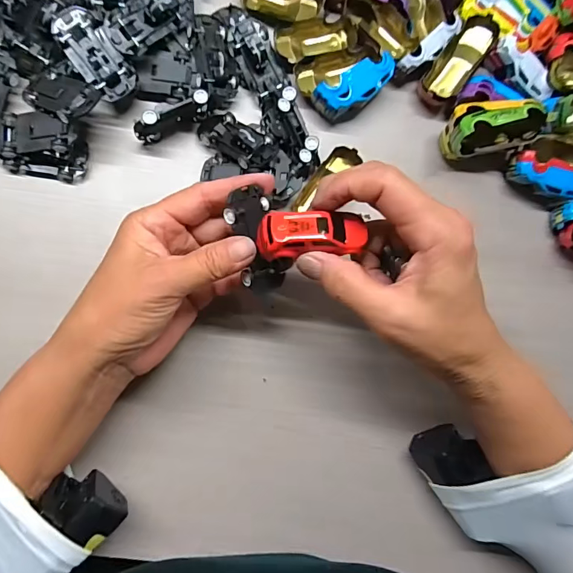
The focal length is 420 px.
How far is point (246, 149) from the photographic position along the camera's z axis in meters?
0.289

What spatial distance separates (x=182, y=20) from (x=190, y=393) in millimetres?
269

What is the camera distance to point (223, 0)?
32.2cm

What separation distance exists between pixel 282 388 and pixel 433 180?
20.7 cm

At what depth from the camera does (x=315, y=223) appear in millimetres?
233

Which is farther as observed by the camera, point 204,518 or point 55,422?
point 204,518

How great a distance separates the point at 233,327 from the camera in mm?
309

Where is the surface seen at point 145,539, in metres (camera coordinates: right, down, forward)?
(-0.093, 0.167, 0.273)

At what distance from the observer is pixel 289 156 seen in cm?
30.5

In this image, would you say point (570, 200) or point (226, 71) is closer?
point (226, 71)

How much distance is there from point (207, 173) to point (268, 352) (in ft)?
0.463

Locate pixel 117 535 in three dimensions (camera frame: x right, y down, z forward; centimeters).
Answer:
(-11.0, 16.1, 26.5)

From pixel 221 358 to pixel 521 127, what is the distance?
283 millimetres

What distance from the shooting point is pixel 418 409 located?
1.054 ft

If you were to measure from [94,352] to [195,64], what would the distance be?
21.6 cm

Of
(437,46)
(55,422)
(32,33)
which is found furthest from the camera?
(437,46)

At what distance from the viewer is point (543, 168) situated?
330mm

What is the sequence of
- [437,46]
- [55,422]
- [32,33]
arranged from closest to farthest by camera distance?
[55,422], [32,33], [437,46]

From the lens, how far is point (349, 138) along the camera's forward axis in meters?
0.335

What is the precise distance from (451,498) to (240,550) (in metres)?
0.145

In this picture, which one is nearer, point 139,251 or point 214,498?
point 139,251

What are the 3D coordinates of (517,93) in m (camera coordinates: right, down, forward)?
(0.176, -0.148, 0.331)

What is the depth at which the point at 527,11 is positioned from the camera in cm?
33.7
